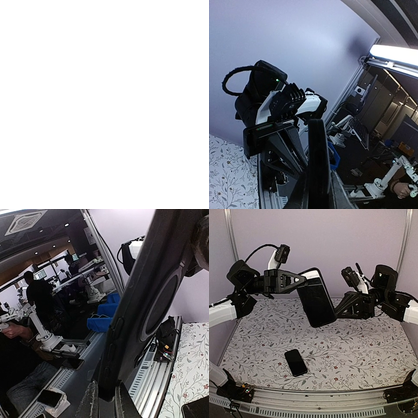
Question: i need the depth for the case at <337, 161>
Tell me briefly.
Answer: The case at <337, 161> appears at a camera distance of 986 mm.

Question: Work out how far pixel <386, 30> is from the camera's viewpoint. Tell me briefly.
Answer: Pixel <386, 30> appears at a camera distance of 2218 mm.

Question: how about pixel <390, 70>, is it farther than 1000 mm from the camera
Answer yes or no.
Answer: No.

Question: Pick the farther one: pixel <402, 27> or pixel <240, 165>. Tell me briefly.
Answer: Out of pixel <402, 27> and pixel <240, 165>, the one further from the camera is pixel <402, 27>.

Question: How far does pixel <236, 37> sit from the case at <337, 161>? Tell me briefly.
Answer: A straight line from the case at <337, 161> to pixel <236, 37> would be 969 mm long.

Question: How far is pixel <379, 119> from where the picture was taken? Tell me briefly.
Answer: The z-distance from the camera to pixel <379, 119> is 4662 mm.

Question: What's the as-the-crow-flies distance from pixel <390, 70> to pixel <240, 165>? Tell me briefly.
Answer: In the real scene, pixel <390, 70> and pixel <240, 165> are separated by 802 mm, point to point.

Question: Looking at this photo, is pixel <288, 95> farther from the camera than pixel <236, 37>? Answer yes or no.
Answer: No.

